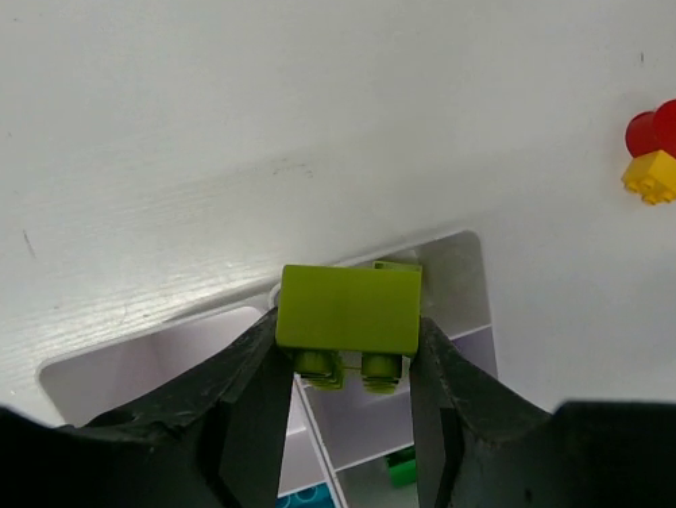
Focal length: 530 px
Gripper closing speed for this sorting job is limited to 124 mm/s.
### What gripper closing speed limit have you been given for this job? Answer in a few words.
124 mm/s

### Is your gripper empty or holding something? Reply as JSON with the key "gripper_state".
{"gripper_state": "holding something"}

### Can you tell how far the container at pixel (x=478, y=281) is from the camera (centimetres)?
24.7 cm

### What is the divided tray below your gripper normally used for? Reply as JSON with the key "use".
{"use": "sorting and storing small items"}

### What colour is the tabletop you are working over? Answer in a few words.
White or light grey

